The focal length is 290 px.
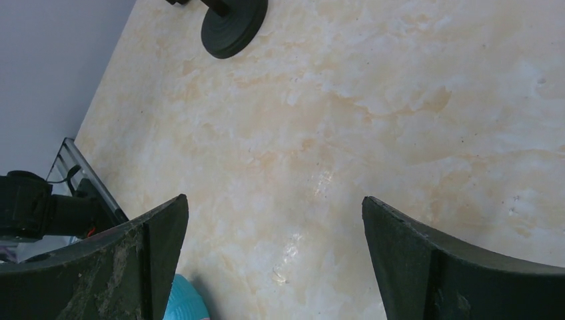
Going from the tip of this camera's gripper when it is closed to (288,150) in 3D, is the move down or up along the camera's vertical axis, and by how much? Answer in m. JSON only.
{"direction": "up", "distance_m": 0.032}

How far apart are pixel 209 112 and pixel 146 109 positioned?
17.2cm

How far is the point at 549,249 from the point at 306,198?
6.38 inches

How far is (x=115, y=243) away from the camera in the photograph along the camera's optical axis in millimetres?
84

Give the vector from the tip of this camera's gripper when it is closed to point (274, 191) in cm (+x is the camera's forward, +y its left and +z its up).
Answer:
(13.0, 0.4, -0.8)

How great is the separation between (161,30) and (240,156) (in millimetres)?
348

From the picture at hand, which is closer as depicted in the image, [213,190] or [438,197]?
[438,197]

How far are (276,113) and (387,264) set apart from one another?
216mm

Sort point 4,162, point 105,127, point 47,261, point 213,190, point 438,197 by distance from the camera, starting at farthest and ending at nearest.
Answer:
point 4,162 > point 105,127 > point 213,190 > point 438,197 > point 47,261

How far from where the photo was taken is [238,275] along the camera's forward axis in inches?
11.05

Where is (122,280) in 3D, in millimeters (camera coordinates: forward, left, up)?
(86, 48, -36)

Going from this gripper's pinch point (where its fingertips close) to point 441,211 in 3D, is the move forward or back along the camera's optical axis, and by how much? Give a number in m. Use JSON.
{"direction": "forward", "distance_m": 0.044}

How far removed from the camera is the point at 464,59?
20.7 centimetres

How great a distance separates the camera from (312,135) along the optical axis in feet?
0.885

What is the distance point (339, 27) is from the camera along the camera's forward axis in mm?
282

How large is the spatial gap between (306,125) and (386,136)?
0.079 m

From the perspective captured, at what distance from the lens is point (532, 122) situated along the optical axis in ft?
0.577

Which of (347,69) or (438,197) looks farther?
(347,69)

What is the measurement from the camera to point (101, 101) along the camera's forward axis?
1.983ft

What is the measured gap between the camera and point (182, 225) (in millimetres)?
138

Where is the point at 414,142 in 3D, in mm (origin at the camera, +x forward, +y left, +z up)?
(214, -98, 15)

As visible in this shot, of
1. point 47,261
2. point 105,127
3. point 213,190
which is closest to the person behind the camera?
point 47,261

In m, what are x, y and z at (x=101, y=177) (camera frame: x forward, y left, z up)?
(0.514, 0.326, -0.028)

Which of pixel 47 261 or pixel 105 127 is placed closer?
pixel 47 261

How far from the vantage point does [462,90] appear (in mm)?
203

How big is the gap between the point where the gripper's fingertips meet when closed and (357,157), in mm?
113

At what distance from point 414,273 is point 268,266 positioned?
18.9 centimetres
